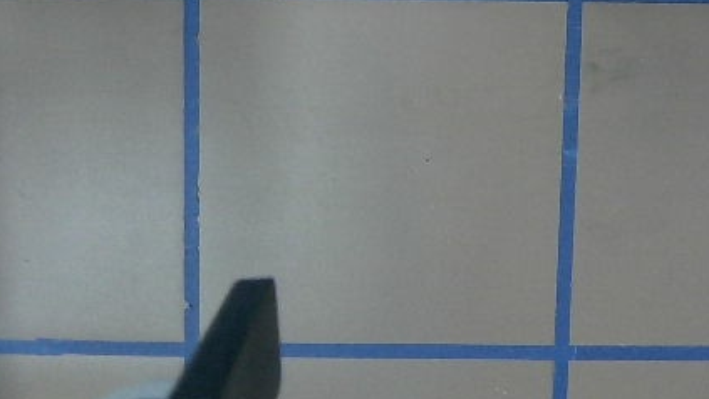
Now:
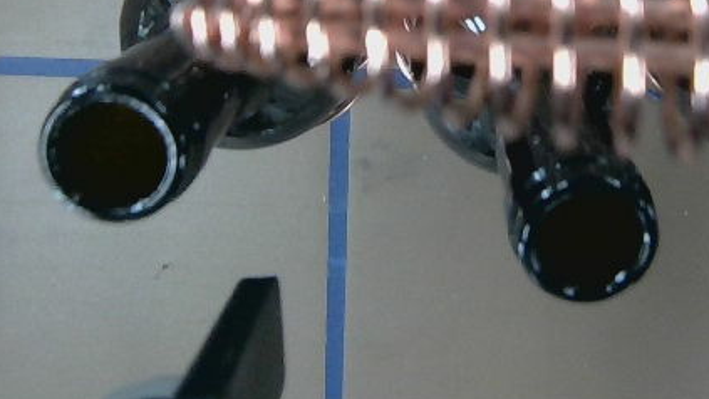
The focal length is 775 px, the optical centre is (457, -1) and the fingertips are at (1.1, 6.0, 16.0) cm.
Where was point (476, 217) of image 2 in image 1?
[684, 110]
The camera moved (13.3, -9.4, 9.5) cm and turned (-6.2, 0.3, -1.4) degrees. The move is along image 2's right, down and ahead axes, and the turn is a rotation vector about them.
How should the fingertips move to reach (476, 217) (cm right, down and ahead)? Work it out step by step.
Match in image 1: (684, 110)
Lens distortion: small
Corrected for the turn = (684, 110) rotated by (6.2, -0.3, 1.4) degrees = (676, 31)
Shift in x = 676 - 476 = 200 px
Pixels from centre = 676 - 457 = 219 px
Depth = (focal length * move right - pixels from centre * move ahead) / shift = (775 * 13.3 - 219 * 9.5) / 200 = (10307.5 - 2080.5) / 200 = 8227 / 200 = 41.1 cm
Right of the camera = (x - centre x) * depth / focal length = (476 - 457) * 41.1 / 775 = 1.0 cm
Down from the camera = (y - centre y) * depth / focal length = (217 - (-1)) * 41.1 / 775 = 11.6 cm
From the fingertips = (right, down, depth) - fingertips = (1.0, 11.6, 41.1) - (1.1, 6.0, 16.0) = (-0.1, 5.6, 25.1) cm
Would closing now pinch that exact spot? no
